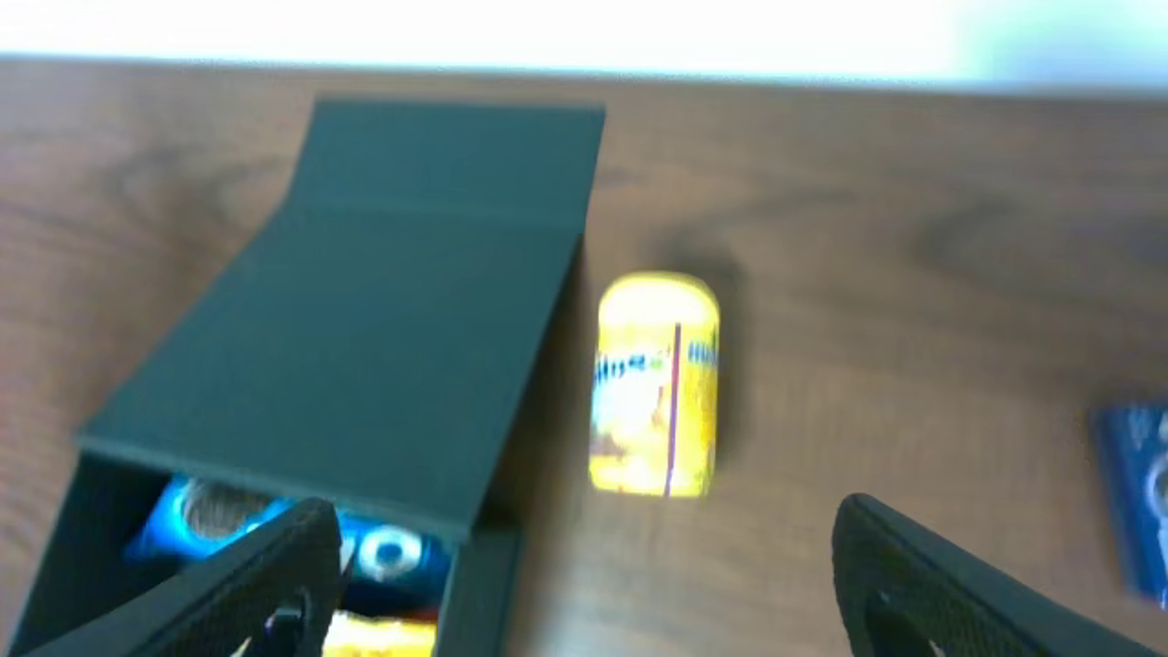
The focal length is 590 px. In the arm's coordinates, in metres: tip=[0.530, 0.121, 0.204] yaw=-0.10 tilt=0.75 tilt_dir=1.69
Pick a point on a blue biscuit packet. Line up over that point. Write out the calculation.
Blue biscuit packet: pixel (1134, 422)
Going straight down, the gripper lands at: (664, 521)
Offset right in the image ≈ 0.199 m
Offset up in the image ≈ 0.041 m
Image right, in the arm's axes = (cos(yaw), sin(yaw)) = (cos(-0.10), sin(-0.10)) = (0.995, -0.100)
Image up, in the arm's axes = (-sin(yaw), cos(yaw)) = (0.100, 0.995)
Move = offset right × image right + offset up × image up = 0.199 × (0.995, -0.100) + 0.041 × (0.100, 0.995) = (0.202, 0.021) m
New position = tip + move = (0.530, 0.121) + (0.202, 0.021) = (0.732, 0.142) m
Distance to move = √(0.202² + 0.021²) = 0.203 m
Lined up already (within 0.02 m)? 0.203 ≥ 0.02, so no
